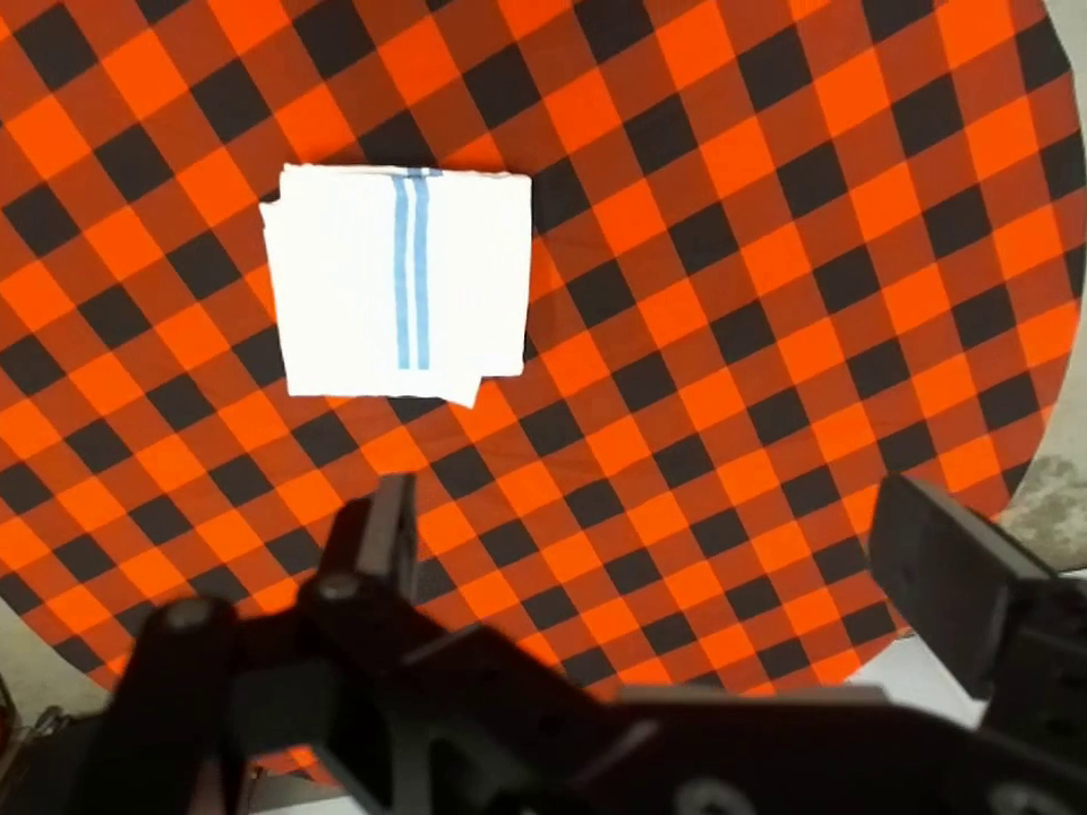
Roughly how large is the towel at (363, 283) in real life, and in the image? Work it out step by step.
Physical span ~ 18.2 cm
Endpoints: (270, 278), (528, 292)
Apparent span = sqrt((528 - 270)**2 + (292 - 278)**2) = 258 px
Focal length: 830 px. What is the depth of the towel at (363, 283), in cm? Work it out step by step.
Distance = focal length * physical span / apparent span = 830 * 18.2 / 258 = 58.6 cm
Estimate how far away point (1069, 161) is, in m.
0.566
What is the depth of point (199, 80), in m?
0.540
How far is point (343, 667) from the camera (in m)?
0.107
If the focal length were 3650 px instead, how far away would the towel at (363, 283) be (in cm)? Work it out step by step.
Distance = focal length * physical span / apparent span = 3650 * 18.2 / 258 = 257.5 cm
